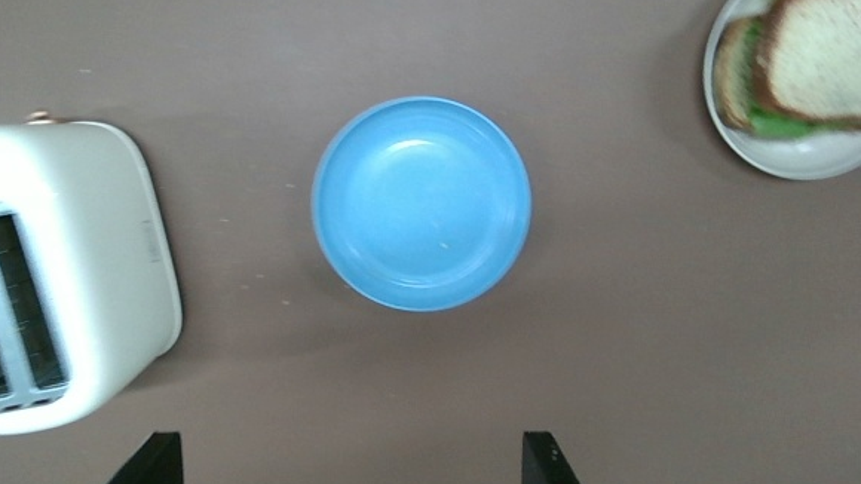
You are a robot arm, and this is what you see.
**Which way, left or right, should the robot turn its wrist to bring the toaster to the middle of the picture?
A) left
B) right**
A)

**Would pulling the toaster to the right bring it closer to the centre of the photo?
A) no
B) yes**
B)

